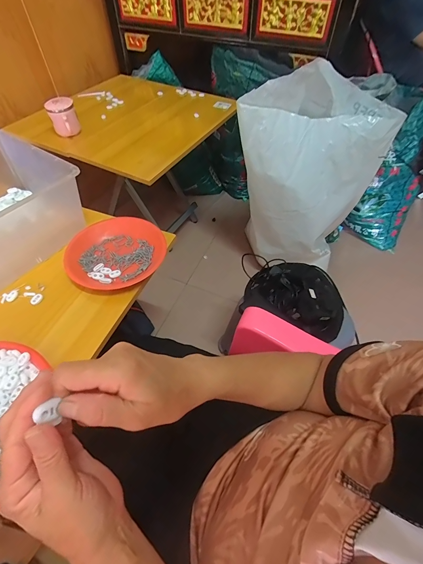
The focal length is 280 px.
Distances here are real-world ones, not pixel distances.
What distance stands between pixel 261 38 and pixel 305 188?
570 mm

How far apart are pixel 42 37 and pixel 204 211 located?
81.1cm

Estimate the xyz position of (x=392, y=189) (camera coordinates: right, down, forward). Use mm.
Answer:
(652, -334, 1017)

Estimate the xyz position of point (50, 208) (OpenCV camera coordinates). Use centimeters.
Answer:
(-37.5, -17.1, 65.8)

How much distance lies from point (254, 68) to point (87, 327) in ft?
3.317

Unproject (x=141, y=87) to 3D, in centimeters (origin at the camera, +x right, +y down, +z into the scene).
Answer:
(-30.7, -85.3, 123.8)

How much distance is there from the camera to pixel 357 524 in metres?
0.185

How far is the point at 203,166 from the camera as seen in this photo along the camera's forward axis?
1.415m

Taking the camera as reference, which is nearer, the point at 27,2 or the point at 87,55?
the point at 27,2

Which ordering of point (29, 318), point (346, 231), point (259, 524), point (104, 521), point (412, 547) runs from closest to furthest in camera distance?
point (412, 547) → point (104, 521) → point (259, 524) → point (29, 318) → point (346, 231)

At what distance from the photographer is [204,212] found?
1348 millimetres

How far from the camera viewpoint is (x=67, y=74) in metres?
1.032

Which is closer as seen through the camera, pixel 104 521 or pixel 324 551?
pixel 324 551

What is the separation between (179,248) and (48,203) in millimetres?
636

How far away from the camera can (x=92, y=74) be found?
1.138 m

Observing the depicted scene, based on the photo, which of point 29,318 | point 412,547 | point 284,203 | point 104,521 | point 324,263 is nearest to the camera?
point 412,547

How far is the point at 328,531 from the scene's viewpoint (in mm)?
190

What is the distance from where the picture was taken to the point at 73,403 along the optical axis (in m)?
0.208

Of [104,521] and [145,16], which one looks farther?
[145,16]

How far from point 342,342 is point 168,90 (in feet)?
3.424

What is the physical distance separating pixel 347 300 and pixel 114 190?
1.588 meters

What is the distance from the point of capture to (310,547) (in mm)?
195

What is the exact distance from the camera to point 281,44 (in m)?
0.956
